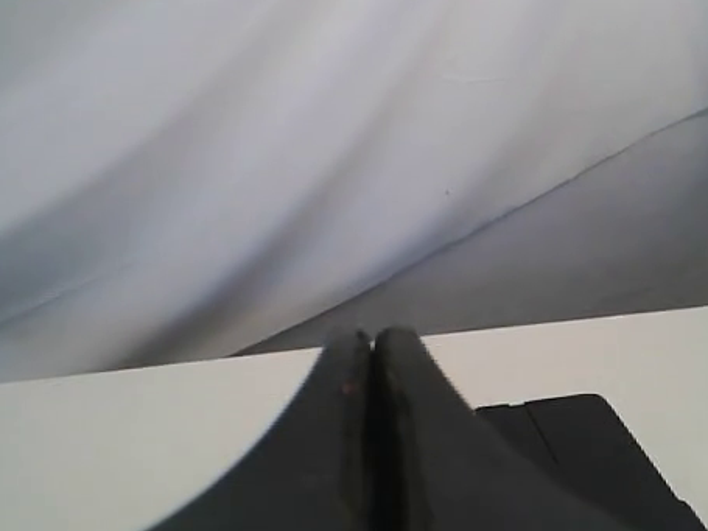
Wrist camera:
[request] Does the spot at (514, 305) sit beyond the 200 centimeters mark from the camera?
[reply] No.
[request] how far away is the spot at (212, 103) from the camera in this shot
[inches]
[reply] Approximately 37 inches.
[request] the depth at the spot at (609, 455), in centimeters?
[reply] Approximately 54 centimeters.
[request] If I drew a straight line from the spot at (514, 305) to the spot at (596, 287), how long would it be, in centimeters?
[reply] Approximately 12 centimeters.
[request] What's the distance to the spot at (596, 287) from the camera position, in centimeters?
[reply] Approximately 111 centimeters.
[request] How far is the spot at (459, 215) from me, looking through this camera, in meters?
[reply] Approximately 1.04 meters.
